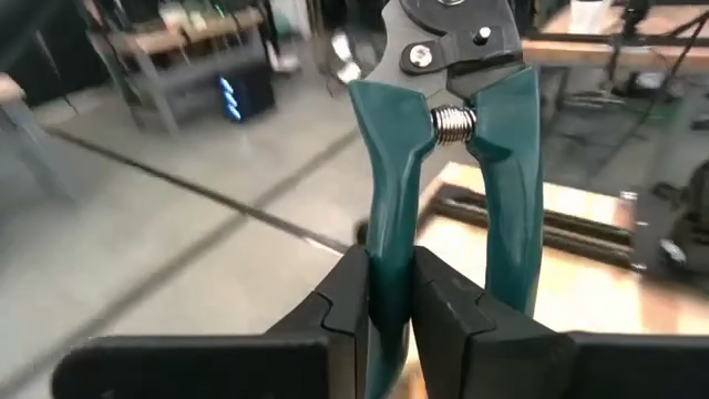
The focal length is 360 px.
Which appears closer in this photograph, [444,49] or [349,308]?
[349,308]

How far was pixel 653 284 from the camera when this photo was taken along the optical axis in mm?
572

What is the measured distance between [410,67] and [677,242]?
675 millimetres

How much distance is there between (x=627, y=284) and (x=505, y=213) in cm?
62.8

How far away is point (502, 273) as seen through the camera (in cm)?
10.7

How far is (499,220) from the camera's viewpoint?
0.355 feet

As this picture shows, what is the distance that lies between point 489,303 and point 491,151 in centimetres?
5.5

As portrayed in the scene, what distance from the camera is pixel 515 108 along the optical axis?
4.29 inches

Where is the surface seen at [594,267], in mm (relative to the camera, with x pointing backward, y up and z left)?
(-617, -110, -411)

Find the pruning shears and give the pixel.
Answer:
(453, 145)

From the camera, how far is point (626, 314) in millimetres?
528

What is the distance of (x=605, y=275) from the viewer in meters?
0.599

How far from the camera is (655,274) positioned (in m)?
0.578

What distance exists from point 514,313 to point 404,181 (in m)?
0.045

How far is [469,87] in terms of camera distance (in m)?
0.114

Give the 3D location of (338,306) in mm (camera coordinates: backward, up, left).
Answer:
(-68, -19, 4)

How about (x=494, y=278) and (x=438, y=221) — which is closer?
(x=494, y=278)

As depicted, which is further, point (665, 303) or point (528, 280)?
point (665, 303)
